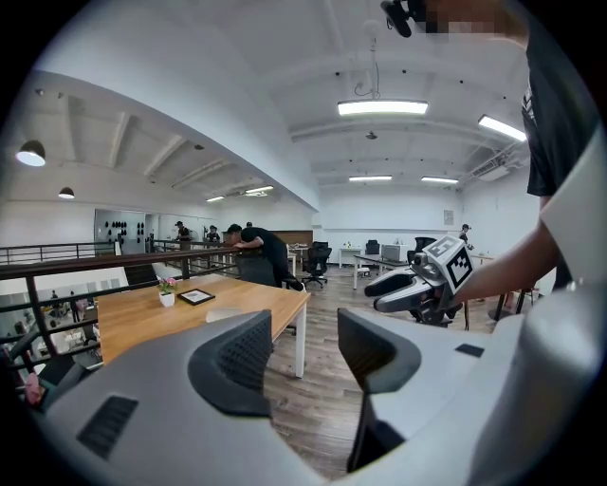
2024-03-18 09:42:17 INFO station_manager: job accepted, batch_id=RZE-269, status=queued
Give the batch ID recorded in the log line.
RZE-269

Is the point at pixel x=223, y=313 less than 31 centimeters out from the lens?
No

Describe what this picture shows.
A wide-angle gripper view shows a bright, white-walled office with wooden tables, black office chairs, a railing overlooking a lower level, and several people, one of them bending over near a table.

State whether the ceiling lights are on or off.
The ceiling lights are on.

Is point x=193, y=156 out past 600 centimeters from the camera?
No

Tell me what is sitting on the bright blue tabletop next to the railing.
The tabletop by the railing is wood-coloured, not blue, and it holds a small potted plant with flowers and a dark-framed item.

